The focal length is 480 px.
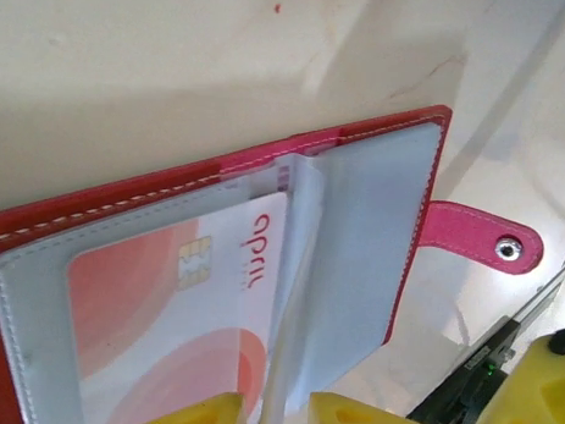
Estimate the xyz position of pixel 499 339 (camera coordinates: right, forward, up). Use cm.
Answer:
(19.5, 42.8, -11.4)

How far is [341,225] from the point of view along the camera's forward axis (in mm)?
136

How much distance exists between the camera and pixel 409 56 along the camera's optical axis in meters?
0.143

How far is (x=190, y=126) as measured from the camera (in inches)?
3.73

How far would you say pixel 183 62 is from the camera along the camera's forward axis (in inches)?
3.47

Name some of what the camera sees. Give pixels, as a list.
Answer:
- clear sleeve leaf (366,249)

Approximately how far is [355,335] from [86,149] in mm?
127

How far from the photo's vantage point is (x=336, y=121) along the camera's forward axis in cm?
12.9

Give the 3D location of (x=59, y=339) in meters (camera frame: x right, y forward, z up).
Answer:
(-0.040, 0.084, -0.023)

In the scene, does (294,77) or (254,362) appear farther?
(254,362)

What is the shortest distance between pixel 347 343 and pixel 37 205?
12.6 cm

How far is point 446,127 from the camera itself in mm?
171

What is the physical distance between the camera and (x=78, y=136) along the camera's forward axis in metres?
0.079

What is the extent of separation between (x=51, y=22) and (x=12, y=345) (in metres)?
0.052

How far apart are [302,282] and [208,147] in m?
0.052

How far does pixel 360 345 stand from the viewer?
0.605 ft

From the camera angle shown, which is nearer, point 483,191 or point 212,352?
point 212,352

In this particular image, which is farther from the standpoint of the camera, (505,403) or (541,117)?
(541,117)
